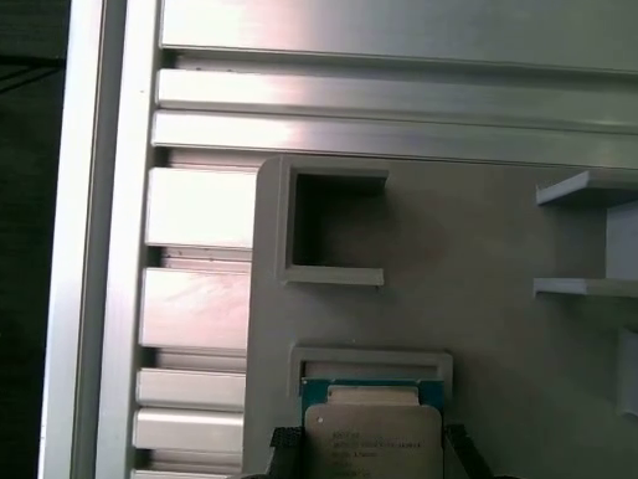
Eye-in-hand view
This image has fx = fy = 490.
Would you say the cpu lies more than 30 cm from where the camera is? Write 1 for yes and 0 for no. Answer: 0
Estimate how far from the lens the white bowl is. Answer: I'd need a view that shows the white bowl, and this one doesn't.
